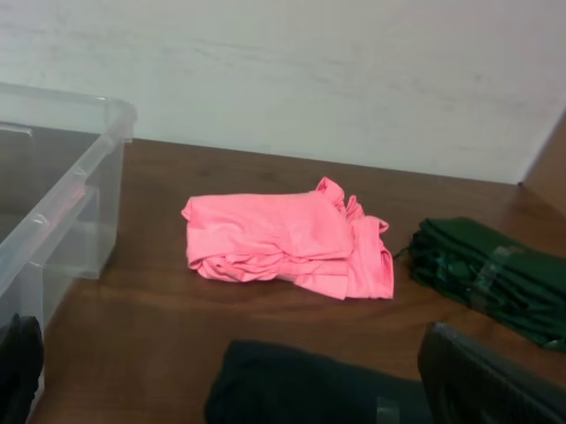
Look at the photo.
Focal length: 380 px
**Are my finger tips less than 0.3 meters off from the dark folded garment at (315,383)?**
Yes.

